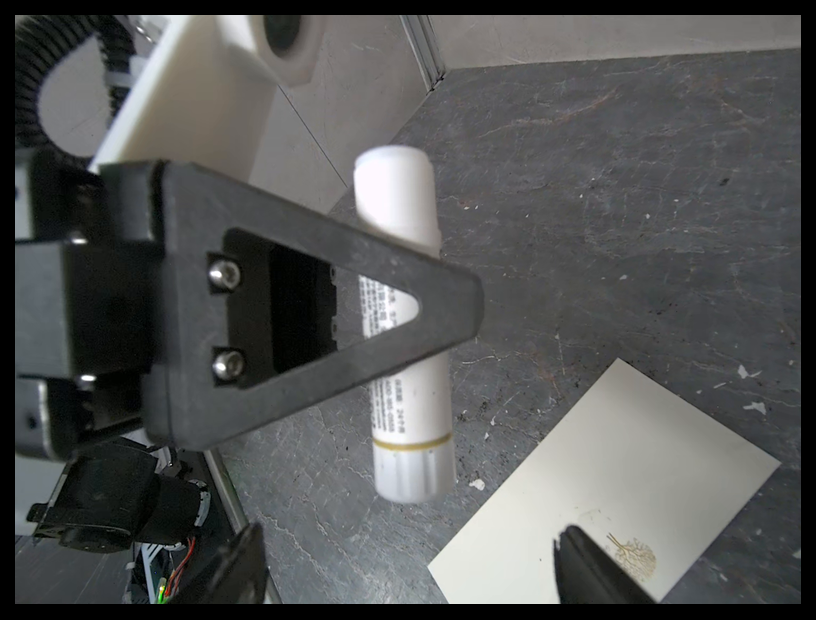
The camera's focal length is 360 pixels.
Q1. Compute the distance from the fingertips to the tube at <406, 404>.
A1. 33 mm

